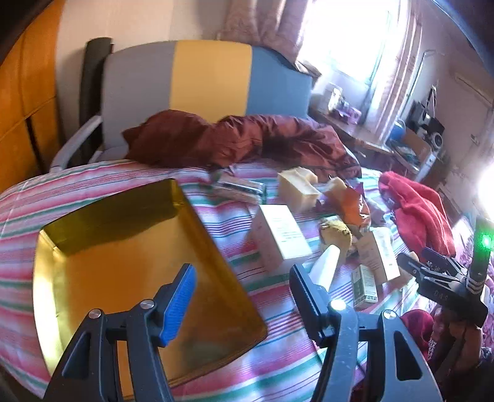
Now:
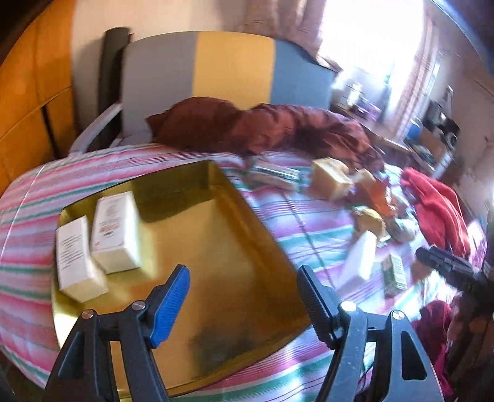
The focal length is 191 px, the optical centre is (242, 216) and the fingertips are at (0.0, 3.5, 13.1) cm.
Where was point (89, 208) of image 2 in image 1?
[67, 225]
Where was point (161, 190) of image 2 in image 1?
[130, 208]
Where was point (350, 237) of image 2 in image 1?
[317, 250]
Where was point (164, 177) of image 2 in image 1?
[132, 195]
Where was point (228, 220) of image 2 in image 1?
[189, 236]
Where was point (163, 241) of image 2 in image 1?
[131, 257]
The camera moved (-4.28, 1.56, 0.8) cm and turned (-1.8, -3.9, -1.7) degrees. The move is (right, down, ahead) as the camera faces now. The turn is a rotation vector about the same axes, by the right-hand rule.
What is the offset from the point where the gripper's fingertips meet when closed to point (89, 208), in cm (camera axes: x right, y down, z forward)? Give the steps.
Match in image 1: (67, 225)
Lens distortion: too large to triangulate
Depth ≈ 22.4 cm
Right of the camera ≈ -23.6 cm
Down from the camera ≈ -1.3 cm
Offset = (right, down, depth) - fingertips = (-23.6, -1.3, 22.4) - (0.0, 3.5, 13.1) = (-23.6, -4.8, 9.3) cm
Would the fingertips close on that exact spot? no
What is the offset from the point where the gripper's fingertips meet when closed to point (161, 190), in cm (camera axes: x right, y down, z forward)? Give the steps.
Match in image 1: (130, 208)
Lens distortion: too large to triangulate
Depth ≈ 29.2 cm
Right of the camera ≈ -13.4 cm
Down from the camera ≈ -4.3 cm
Offset = (right, down, depth) - fingertips = (-13.4, -4.3, 29.2) - (0.0, 3.5, 13.1) = (-13.4, -7.8, 16.1) cm
Would the fingertips close on that exact spot? no
